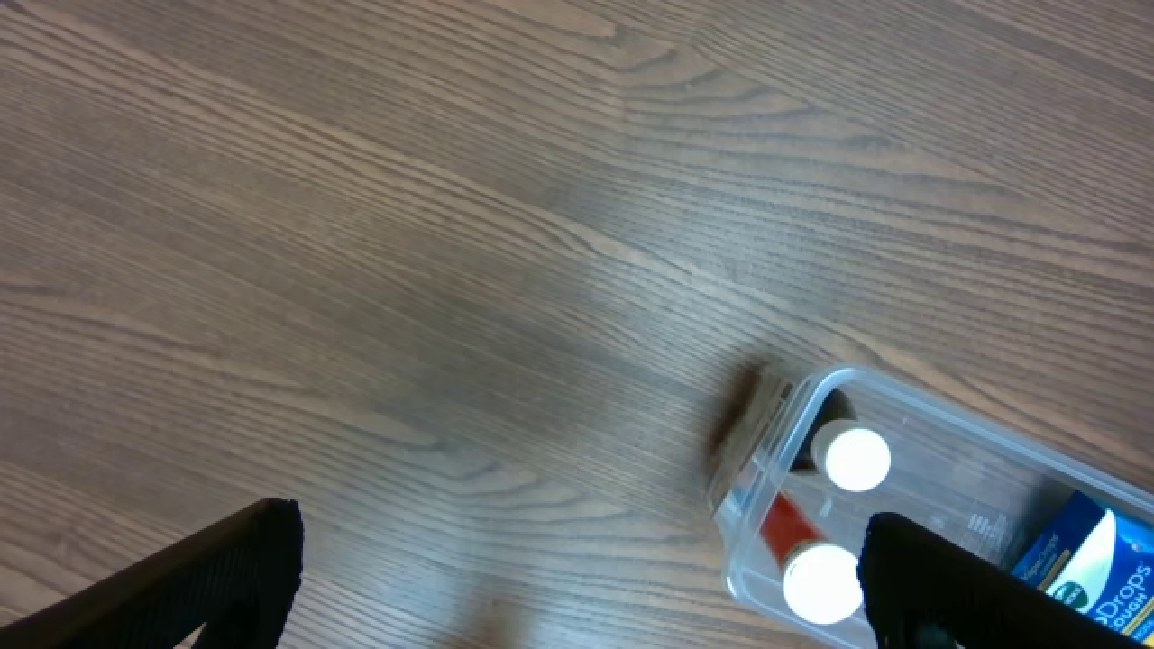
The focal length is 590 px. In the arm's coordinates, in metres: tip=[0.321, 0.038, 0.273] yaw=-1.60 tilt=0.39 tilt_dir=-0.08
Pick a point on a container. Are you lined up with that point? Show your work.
Container: pixel (979, 484)
Going straight down, the gripper lands at: (569, 350)
Offset right in the picture ≈ 0.274 m
Offset up in the picture ≈ -0.085 m
Picture right, in the arm's axes = (cos(yaw), sin(yaw)) = (cos(-1.60), sin(-1.60)) = (-0.029, -1.000)
Picture up, in the arm's axes = (-sin(yaw), cos(yaw)) = (1.000, -0.029)
Move = offset right × picture right + offset up × picture up = 0.274 × (-0.029, -1.000) + (-0.085) × (1.000, -0.029) = (-0.093, -0.272) m
Goal = tip + move = (0.321, 0.038) + (-0.093, -0.272) = (0.228, -0.234) m
Distance to move = √((-0.093)² + (-0.272)²) = 0.287 m
Lined up (within 0.02 m)? 0.287 ≥ 0.02, so no
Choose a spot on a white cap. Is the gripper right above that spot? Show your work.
White cap: pixel (851, 449)
Going straight down, the gripper lands at: (569, 350)
Offset right in the picture ≈ 0.128 m
Offset up in the picture ≈ -0.031 m
Picture right, in the arm's axes = (cos(yaw), sin(yaw)) = (cos(-1.60), sin(-1.60)) = (-0.029, -1.000)
Picture up, in the arm's axes = (-sin(yaw), cos(yaw)) = (1.000, -0.029)
Move = offset right × picture right + offset up × picture up = 0.128 × (-0.029, -1.000) + (-0.031) × (1.000, -0.029) = (-0.035, -0.127) m
Goal = tip + move = (0.321, 0.038) + (-0.035, -0.127) = (0.286, -0.089) m
Distance to move = √((-0.035)² + (-0.127)²) = 0.132 m
Lined up (within 0.02 m)? 0.132 ≥ 0.02, so no
